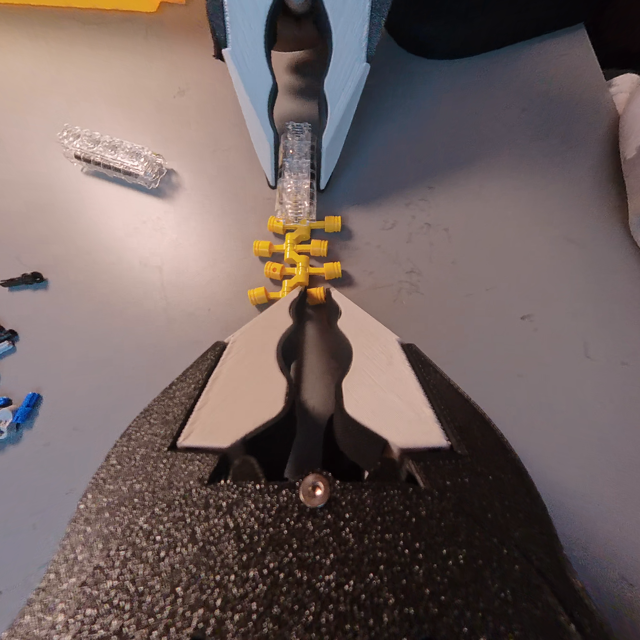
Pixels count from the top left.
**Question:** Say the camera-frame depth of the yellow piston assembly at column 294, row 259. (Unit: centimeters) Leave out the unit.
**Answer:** 15.9

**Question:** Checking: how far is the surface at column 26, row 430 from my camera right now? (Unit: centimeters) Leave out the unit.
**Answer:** 14.7

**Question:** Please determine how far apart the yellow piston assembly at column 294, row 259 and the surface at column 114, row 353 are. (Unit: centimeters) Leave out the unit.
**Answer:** 11.9

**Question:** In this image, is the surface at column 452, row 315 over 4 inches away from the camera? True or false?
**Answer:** true

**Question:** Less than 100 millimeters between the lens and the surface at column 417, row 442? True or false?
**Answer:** true

